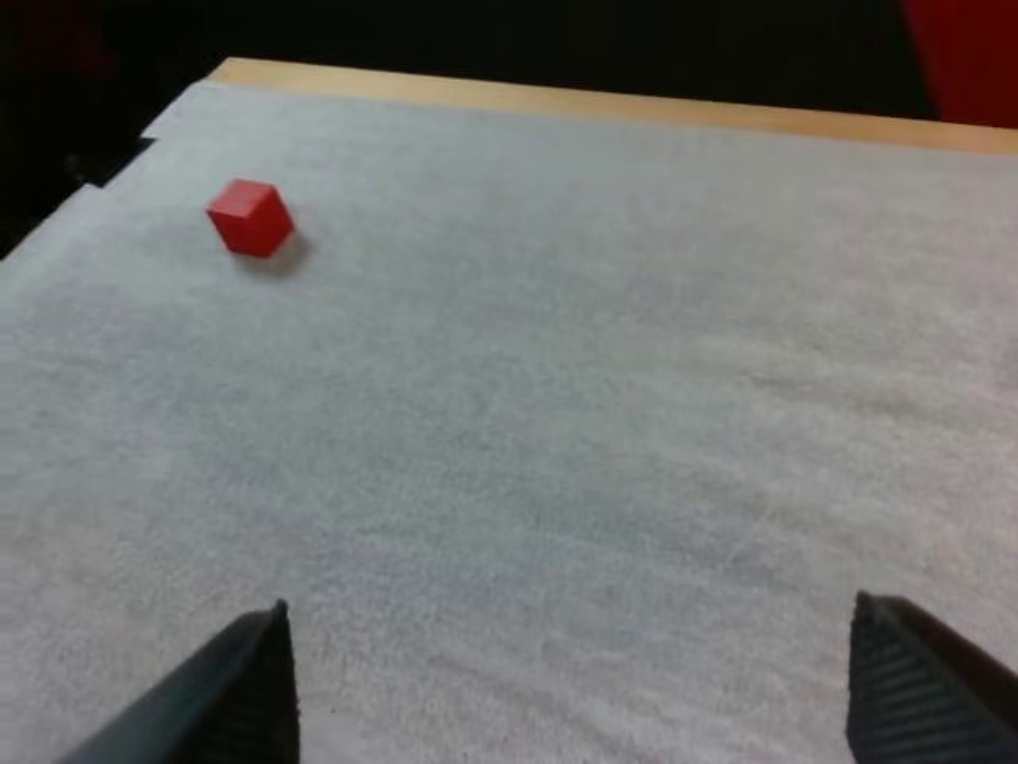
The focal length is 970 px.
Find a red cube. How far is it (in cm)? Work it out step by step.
Location: (248, 215)
Opposite edges: (226, 243), (278, 191)
Apparent size = √((278 − 226)² + (243 − 191)²) = 74 px
True size ≈ 5.6 cm
Depth = focal length × true size ÷ apparent size = 970 × 5.6 ÷ 74 = 73.4 cm
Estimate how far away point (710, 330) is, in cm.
58.8
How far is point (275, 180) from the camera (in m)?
0.794
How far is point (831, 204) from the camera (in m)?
0.638
